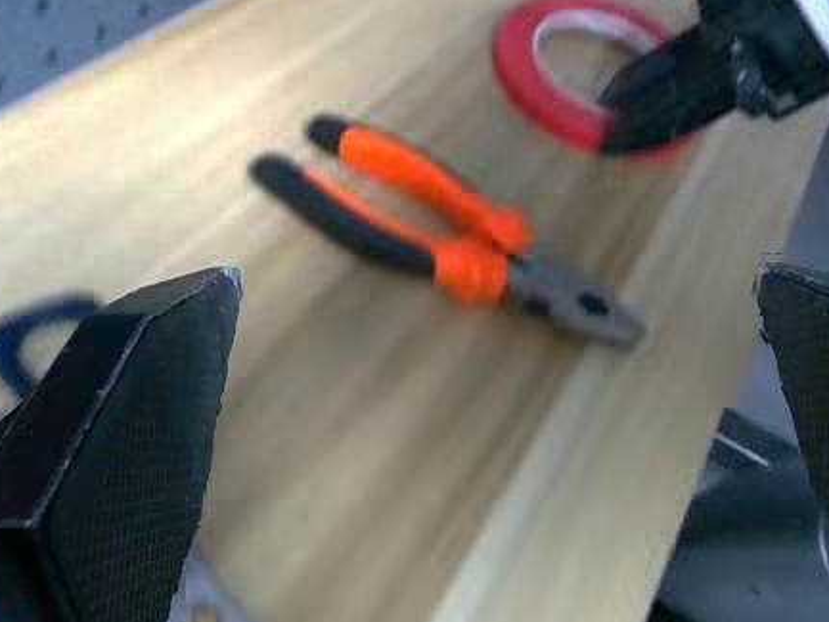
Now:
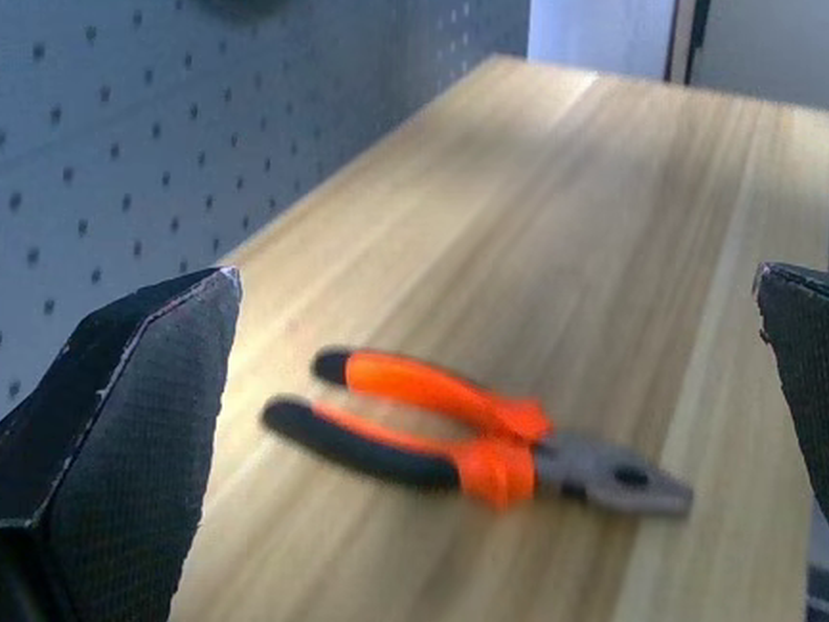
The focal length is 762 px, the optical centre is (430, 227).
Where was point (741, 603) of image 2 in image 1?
[658, 428]
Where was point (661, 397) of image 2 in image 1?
[634, 232]
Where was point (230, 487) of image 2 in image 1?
[212, 229]
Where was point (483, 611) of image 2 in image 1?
[433, 389]
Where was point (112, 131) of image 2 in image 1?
out of view
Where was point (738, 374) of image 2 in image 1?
[709, 227]
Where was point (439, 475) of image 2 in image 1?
[415, 263]
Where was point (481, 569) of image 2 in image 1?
[438, 353]
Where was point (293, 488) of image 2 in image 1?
[273, 243]
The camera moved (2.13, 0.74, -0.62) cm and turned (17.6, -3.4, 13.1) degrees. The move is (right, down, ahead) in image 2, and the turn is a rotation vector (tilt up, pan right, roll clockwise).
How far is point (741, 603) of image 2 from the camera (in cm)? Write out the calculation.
Same point in image 1: (658, 428)
Lens distortion: small
With the camera's turn undone = (658, 428) rotated by (-17.6, 3.4, -13.1) degrees = (818, 640)
Parallax in x = 818 - 741 = 77 px
Pixels from centre = 818 - 430 = 388 px
Depth = (focal length * move right - pixels from centre * move ahead) / parallax = (762 * 2.13 - 388 * (-0.62)) / 77 = (1623.06 - (-240.56)) / 77 = 1863.62 / 77 = 24.2 cm
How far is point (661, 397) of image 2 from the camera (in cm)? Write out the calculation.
Same point in image 1: (634, 232)
Lens distortion: small
With the camera's turn undone = (634, 232) rotated by (-17.6, 3.4, -13.1) degrees = (716, 418)
Parallax in x = 716 - 661 = 55 px
Pixels from centre = 716 - 430 = 286 px
Depth = (focal length * move right - pixels from centre * move ahead) / parallax = (762 * 2.13 - 286 * (-0.62)) / 55 = (1623.06 - (-177.32)) / 55 = 1800.38 / 55 = 32.7 cm
